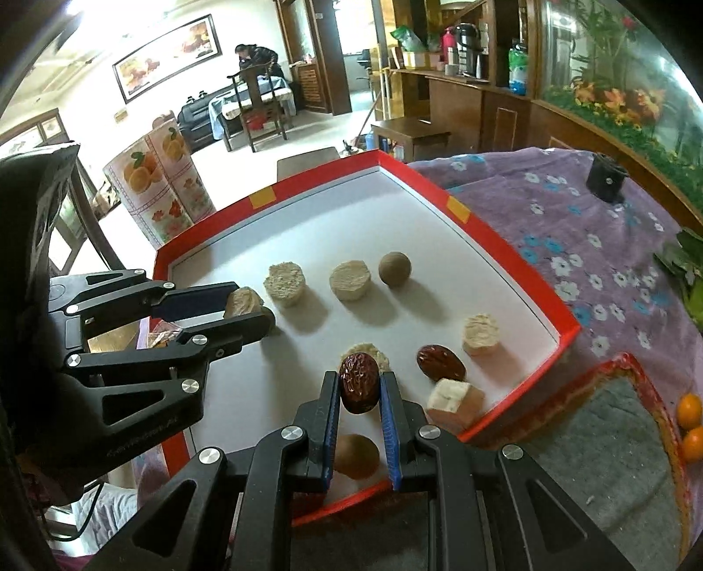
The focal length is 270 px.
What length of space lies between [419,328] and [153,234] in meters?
0.521

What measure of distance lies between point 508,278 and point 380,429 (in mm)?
142

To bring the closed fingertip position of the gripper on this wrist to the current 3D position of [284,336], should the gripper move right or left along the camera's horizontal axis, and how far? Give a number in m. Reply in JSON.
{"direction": "left", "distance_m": 0.047}

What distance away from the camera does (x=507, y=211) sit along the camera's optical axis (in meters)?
0.240

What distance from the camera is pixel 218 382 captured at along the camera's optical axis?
16.2cm

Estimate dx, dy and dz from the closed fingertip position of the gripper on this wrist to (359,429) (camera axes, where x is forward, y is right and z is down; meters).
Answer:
(0.009, 0.002, 0.027)

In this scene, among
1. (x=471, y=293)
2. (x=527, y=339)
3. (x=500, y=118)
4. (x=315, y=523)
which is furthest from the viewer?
(x=500, y=118)

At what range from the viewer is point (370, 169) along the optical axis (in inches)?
10.65

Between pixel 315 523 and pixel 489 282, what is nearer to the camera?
pixel 315 523

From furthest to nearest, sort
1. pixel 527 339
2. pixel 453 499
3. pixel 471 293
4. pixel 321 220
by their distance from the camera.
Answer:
pixel 321 220 > pixel 471 293 > pixel 527 339 > pixel 453 499

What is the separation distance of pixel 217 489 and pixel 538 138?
1.513 m

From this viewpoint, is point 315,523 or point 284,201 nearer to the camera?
point 315,523

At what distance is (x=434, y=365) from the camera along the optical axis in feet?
0.472

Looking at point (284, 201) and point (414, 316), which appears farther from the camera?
point (284, 201)

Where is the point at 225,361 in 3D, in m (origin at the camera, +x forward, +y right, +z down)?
(0.170, -0.088, 0.034)

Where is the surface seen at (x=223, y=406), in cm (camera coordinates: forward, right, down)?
(15.3, -8.4, 6.0)

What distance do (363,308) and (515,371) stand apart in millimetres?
108

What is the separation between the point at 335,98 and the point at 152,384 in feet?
12.279

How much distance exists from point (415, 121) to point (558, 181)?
124.7 cm

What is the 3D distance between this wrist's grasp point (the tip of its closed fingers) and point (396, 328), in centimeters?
5.5

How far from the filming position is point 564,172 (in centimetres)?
28.3

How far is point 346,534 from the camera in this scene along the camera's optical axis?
4.13 inches

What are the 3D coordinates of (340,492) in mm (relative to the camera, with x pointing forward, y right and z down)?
(119, -7, 94)

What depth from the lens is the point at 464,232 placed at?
0.206 m

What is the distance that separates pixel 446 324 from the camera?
0.167 meters

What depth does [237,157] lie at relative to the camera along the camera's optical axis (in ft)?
7.827

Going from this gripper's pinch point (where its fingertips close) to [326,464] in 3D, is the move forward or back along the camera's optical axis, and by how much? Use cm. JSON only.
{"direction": "back", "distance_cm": 5.9}
